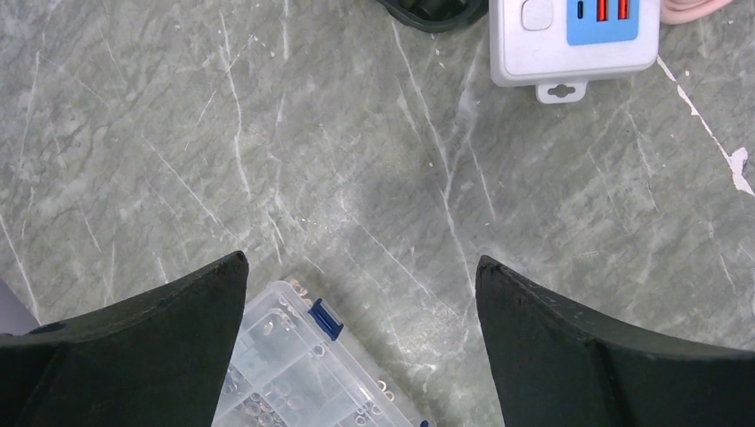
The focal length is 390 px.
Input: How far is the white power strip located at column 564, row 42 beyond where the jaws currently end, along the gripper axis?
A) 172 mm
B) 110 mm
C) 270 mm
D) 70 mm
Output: B
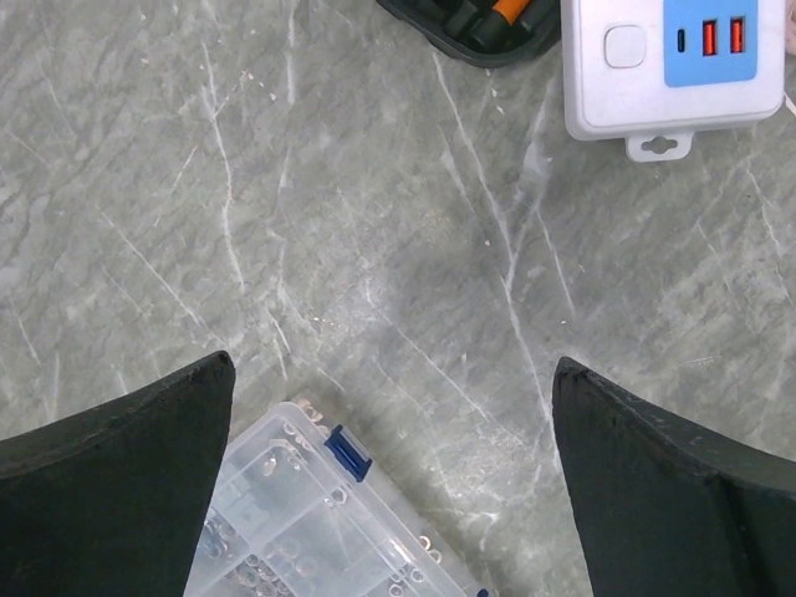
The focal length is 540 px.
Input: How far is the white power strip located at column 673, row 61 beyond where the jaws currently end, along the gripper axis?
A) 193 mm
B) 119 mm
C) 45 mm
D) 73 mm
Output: B
